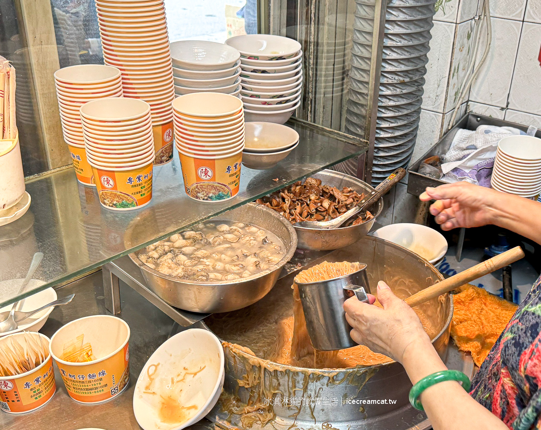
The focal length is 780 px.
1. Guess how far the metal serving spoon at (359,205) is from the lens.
Approx. 1.48 meters
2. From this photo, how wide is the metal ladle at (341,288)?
Approx. 0.13 meters
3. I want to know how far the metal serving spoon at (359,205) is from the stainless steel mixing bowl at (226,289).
Approx. 0.36 meters
